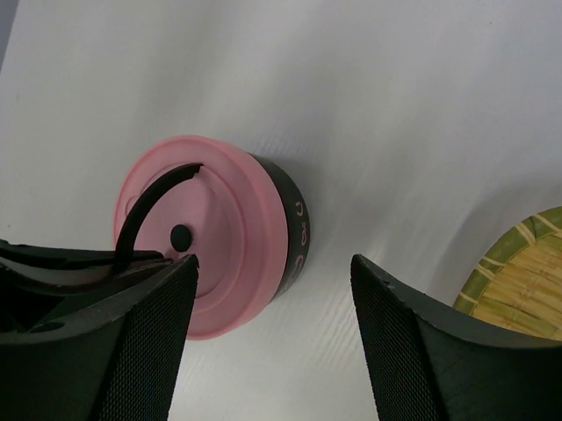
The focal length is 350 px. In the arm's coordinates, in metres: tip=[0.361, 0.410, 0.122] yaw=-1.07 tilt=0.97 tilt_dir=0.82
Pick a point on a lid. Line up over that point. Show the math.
Lid: pixel (221, 217)
Where the gripper would land: (333, 246)
Gap right in the picture ≈ -0.044 m
Gap up in the picture ≈ 0.020 m
Picture right, in the arm's axes = (cos(yaw), sin(yaw)) = (cos(-1.07), sin(-1.07)) = (0.480, -0.877)
Picture up, in the arm's axes = (-sin(yaw), cos(yaw)) = (0.877, 0.480)
Move = gap right × picture right + gap up × picture up = -0.044 × (0.480, -0.877) + 0.020 × (0.877, 0.480) = (-0.004, 0.048) m
Target = tip + move = (0.361, 0.410) + (-0.004, 0.048) = (0.357, 0.458) m
Length of the move = √((-0.004)² + 0.048²) = 0.048 m
Lined up to begin with (within 0.02 m)? 0.048 ≥ 0.02, so no
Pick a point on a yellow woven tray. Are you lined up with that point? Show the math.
Yellow woven tray: pixel (512, 291)
Where the gripper would land: (333, 246)
Gap right in the picture ≈ 0.103 m
Gap up in the picture ≈ -0.020 m
Picture right, in the arm's axes = (cos(yaw), sin(yaw)) = (cos(-1.07), sin(-1.07)) = (0.480, -0.877)
Picture up, in the arm's axes = (-sin(yaw), cos(yaw)) = (0.877, 0.480)
Move = gap right × picture right + gap up × picture up = 0.103 × (0.480, -0.877) + (-0.020) × (0.877, 0.480) = (0.032, -0.100) m
Target = tip + move = (0.361, 0.410) + (0.032, -0.100) = (0.393, 0.310) m
Length of the move = √(0.032² + (-0.100)²) = 0.105 m
Lined up (within 0.02 m)? 0.105 ≥ 0.02, so no
